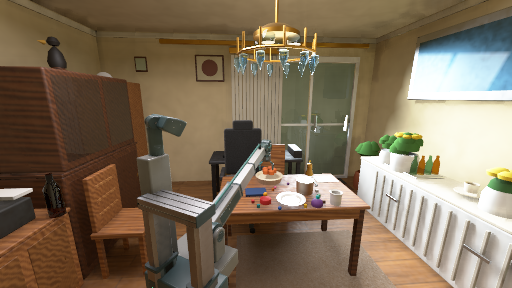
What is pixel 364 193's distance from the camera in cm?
306.5

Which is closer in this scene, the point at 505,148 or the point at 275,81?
the point at 505,148

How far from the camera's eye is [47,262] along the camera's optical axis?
1.48 meters

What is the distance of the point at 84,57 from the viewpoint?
3.15 meters

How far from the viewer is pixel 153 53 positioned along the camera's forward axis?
3529 mm

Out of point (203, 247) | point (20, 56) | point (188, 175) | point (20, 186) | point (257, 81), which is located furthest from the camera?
point (188, 175)

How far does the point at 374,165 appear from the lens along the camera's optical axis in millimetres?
2816

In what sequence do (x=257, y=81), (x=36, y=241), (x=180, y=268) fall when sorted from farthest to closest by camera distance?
1. (x=257, y=81)
2. (x=36, y=241)
3. (x=180, y=268)

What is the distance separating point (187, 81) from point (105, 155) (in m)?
1.98

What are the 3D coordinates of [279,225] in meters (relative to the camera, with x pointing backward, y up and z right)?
(-2.681, -1.065, 0.307)

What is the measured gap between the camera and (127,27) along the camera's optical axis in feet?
10.61

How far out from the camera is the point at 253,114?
3.90 meters

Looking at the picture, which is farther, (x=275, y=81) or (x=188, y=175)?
(x=188, y=175)

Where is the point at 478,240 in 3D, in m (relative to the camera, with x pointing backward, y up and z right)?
(-1.602, -0.754, 1.738)

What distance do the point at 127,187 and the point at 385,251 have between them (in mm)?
3116

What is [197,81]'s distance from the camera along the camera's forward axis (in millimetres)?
3644

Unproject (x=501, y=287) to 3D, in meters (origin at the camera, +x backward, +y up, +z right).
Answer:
(-1.456, -1.018, 1.742)

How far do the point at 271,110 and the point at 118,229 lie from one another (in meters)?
2.76

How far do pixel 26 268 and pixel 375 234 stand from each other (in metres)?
3.20

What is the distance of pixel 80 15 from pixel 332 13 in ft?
11.03

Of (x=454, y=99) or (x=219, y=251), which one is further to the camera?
(x=454, y=99)

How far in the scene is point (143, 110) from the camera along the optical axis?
3.72 metres

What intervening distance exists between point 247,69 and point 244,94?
416 millimetres
